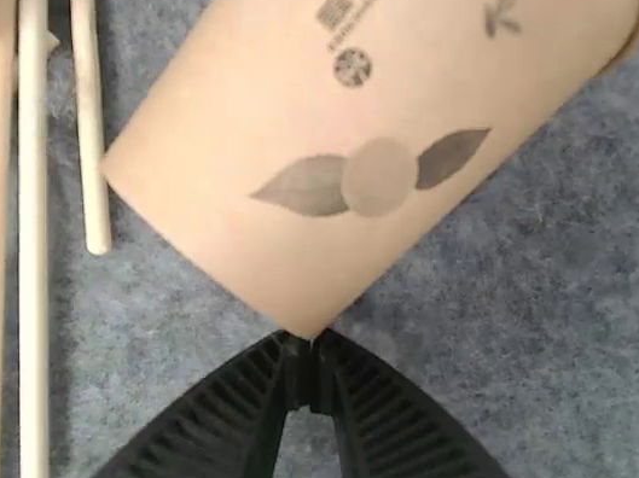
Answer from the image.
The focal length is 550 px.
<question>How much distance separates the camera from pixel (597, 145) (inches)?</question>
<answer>5.7 in</answer>
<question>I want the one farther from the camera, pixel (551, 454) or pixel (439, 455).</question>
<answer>pixel (551, 454)</answer>
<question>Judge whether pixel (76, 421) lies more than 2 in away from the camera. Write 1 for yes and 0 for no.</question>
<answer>1</answer>
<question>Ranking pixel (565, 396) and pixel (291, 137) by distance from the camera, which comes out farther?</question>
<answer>pixel (565, 396)</answer>
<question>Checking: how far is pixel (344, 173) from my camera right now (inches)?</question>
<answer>3.6 in</answer>
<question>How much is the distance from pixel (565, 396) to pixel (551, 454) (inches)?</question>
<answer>0.6 in</answer>
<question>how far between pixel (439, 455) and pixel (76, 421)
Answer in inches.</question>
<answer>3.6 in</answer>
